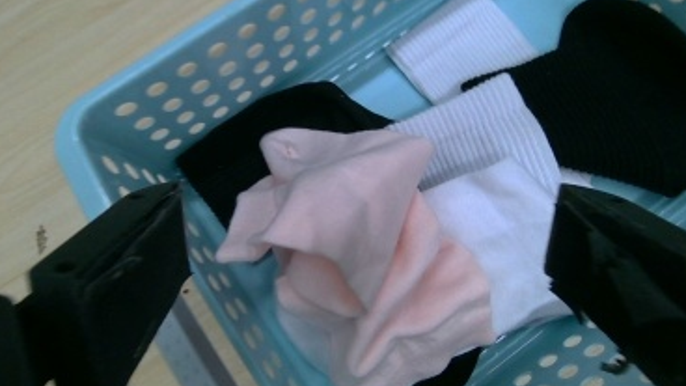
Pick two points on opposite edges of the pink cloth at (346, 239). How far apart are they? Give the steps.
Physical size: about 13.8 cm
Edges: (281, 130), (427, 376)
Size in pixels = sqrt((427 - 281)^2 + (376 - 130)^2) = 286 px
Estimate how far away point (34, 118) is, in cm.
24.2
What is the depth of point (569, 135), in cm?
20.2
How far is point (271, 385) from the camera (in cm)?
17.2
